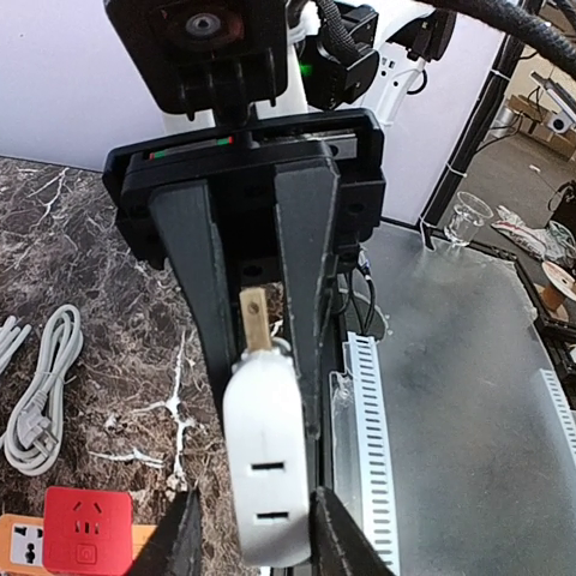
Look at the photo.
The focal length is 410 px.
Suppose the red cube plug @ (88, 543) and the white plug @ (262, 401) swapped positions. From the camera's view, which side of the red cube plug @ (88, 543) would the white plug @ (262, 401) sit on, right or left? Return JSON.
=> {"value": "left"}
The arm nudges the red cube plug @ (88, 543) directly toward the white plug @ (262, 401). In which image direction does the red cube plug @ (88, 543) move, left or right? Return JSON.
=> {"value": "right"}
